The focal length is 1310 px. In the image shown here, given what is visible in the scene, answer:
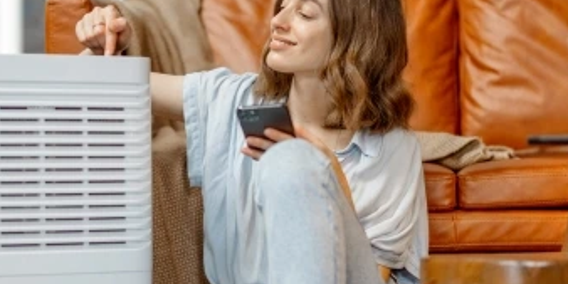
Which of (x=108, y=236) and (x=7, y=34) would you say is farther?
(x=7, y=34)

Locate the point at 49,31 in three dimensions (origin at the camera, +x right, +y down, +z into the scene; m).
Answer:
(-0.42, -0.20, 2.35)

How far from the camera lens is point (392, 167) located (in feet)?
6.26

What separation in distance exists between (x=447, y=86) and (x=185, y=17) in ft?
2.05

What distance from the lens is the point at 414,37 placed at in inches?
118

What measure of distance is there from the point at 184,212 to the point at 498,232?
63 cm

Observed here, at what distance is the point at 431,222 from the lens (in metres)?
2.38

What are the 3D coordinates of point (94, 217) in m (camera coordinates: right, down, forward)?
(-0.23, 0.09, 1.60)

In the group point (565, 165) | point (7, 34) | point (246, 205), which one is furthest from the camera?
point (7, 34)

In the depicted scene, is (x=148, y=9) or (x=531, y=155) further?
(x=148, y=9)

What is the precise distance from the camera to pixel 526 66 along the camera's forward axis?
9.67 ft

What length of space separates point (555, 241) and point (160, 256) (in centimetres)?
74

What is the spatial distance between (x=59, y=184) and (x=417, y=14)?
1583 millimetres

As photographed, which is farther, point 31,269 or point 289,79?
point 289,79

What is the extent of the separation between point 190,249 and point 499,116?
113 centimetres

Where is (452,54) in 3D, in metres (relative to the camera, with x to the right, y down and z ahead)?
(0.39, -0.20, 3.03)

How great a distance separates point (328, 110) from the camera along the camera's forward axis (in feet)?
6.35

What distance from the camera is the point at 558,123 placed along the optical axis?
2915mm

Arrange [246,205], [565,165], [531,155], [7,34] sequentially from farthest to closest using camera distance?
[7,34]
[565,165]
[246,205]
[531,155]

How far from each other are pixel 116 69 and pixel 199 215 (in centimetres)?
49

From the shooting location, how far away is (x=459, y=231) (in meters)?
2.36

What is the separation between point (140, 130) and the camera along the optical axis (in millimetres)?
1629

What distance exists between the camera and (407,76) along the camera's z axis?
9.77 ft
